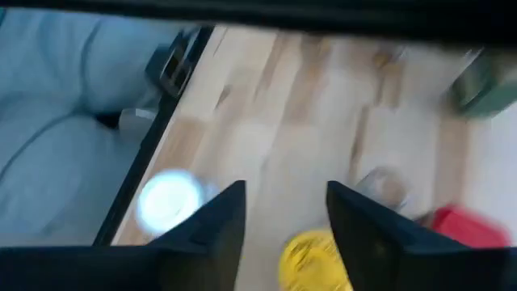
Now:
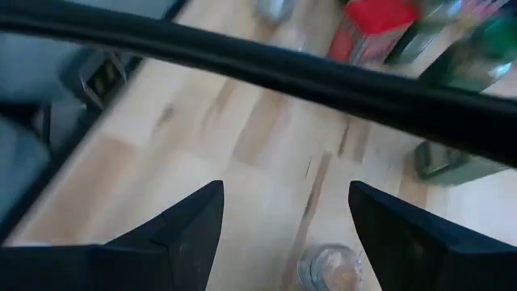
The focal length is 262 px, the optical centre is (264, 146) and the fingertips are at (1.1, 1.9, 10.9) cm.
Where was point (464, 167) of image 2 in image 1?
[496, 89]
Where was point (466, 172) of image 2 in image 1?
[498, 93]
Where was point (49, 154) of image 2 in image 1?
[140, 143]
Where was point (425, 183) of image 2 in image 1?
[465, 115]
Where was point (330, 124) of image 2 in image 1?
[365, 81]
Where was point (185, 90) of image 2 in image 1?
[236, 72]
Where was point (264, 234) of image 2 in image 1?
[319, 175]
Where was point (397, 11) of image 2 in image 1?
out of view
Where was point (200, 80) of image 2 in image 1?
[247, 62]
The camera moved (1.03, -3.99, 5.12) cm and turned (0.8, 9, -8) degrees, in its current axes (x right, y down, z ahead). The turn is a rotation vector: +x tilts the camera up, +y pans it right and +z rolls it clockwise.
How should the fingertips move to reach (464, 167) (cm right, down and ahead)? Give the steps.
In image 1: (496, 89)
Lens distortion: small
With the camera's turn undone = (496, 89) rotated by (-0.8, -9, 8) degrees = (435, 125)
Shift in y = 125 - 167 = -42 px
Pixels from centre = 125 - 146 = -21 px
Depth = (focal length × move down - pixels from centre × move ahead) / shift = (262 × (-3.99) - (-21) × 5.12) / (-42) = (-1045.38 - (-107.52)) / (-42) = -937.86 / (-42) = 22.3 cm
Right of the camera ≈ 17.3 cm
Down from the camera ≈ 1.8 cm
From the fingertips = (right, down, depth) - fingertips = (17.3, 1.8, 22.3) - (1.1, 1.9, 10.9) = (16.2, -0.1, 11.4) cm
Between the fingers? no
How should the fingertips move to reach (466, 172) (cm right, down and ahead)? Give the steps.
In image 1: (498, 93)
Lens distortion: small
With the camera's turn undone = (498, 93) rotated by (-0.8, -9, 8) degrees = (436, 129)
Shift in y = 129 - 172 = -43 px
Pixels from centre = 129 - 146 = -17 px
Depth = (focal length × move down - pixels from centre × move ahead) / shift = (262 × (-3.99) - (-17) × 5.12) / (-43) = (-1045.38 - (-87.04)) / (-43) = -958.34 / (-43) = 22.3 cm
Right of the camera ≈ 17.4 cm
Down from the camera ≈ 2.2 cm
From the fingertips = (right, down, depth) - fingertips = (17.4, 2.2, 22.3) - (1.1, 1.9, 10.9) = (16.3, 0.3, 11.4) cm
Between the fingers? no
